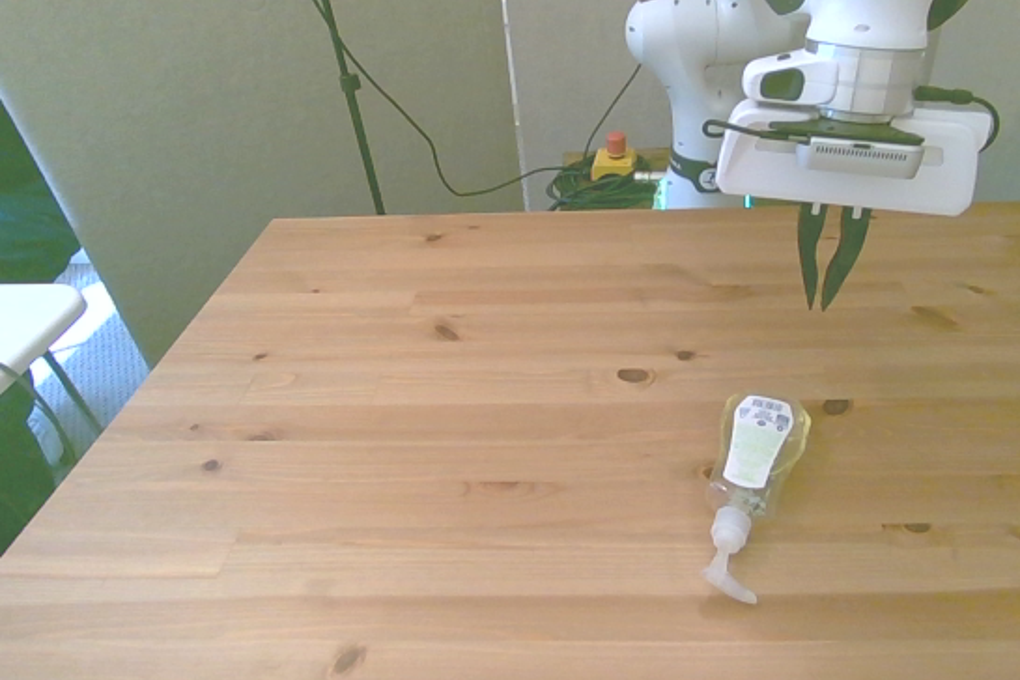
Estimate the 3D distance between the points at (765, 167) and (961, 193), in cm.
14.9
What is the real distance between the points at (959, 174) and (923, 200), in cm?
3.1
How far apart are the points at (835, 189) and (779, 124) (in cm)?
7.0
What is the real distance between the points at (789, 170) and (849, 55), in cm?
10.0
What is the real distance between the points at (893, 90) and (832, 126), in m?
0.05
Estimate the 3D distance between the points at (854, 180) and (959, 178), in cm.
7.6
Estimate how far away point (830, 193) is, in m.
0.59
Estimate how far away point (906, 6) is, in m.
0.51
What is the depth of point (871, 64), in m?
0.52
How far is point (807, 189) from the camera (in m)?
0.59
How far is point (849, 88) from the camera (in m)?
0.53
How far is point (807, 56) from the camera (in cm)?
54.9
